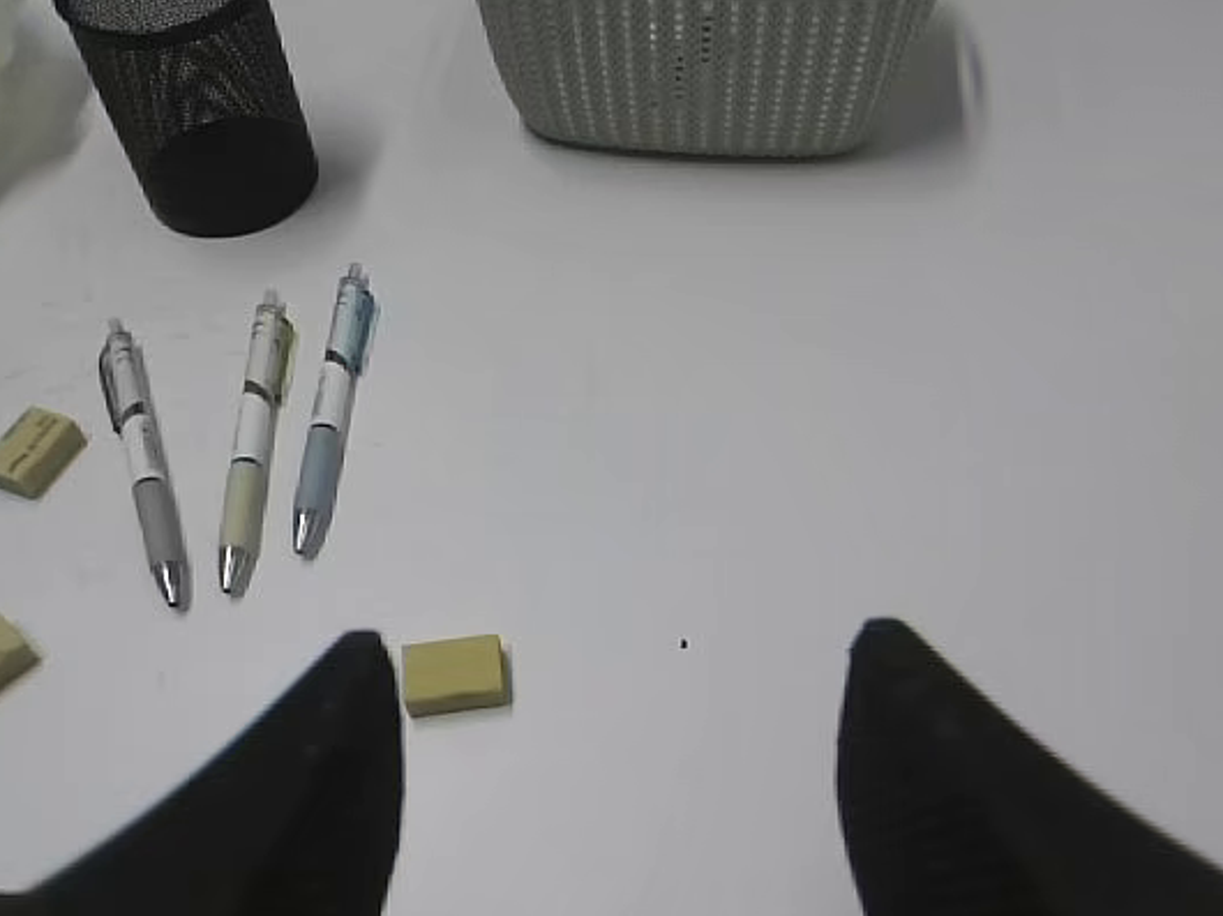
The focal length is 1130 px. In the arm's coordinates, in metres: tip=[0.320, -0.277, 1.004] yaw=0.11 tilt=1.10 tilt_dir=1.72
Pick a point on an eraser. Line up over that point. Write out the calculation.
Eraser: at (453, 674)
Where the gripper would land: below the image
Offset right in the image ~ -0.066 m
Offset up in the image ~ 0.122 m
Image right, in the arm's axes = (cos(yaw), sin(yaw)) = (cos(0.11), sin(0.11)) = (0.994, 0.110)
Image up, in the arm's axes = (-sin(yaw), cos(yaw)) = (-0.110, 0.994)
Move = offset right * image right + offset up * image up = -0.066 * (0.994, 0.110) + 0.122 * (-0.110, 0.994) = (-0.079, 0.114) m
Target = tip + move = (0.320, -0.277) + (-0.079, 0.114) = (0.241, -0.163) m
Distance to move = sqrt((-0.079)**2 + 0.114**2) = 0.139 m
Lined up already (within 0.02 m)? 0.139 >= 0.02, so no
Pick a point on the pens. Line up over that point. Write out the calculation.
Pens: at (248, 444)
Where the gripper would land: below the image
Offset right in the image ~ -0.150 m
Offset up in the image ~ 0.223 m
Image right, in the arm's axes = (cos(yaw), sin(yaw)) = (cos(0.11), sin(0.11)) = (0.994, 0.110)
Image up, in the arm's axes = (-sin(yaw), cos(yaw)) = (-0.110, 0.994)
Move = offset right * image right + offset up * image up = -0.150 * (0.994, 0.110) + 0.223 * (-0.110, 0.994) = (-0.174, 0.205) m
Target = tip + move = (0.320, -0.277) + (-0.174, 0.205) = (0.146, -0.072) m
Distance to move = sqrt((-0.174)**2 + 0.205**2) = 0.269 m
Lined up already (within 0.02 m)? 0.269 >= 0.02, so no
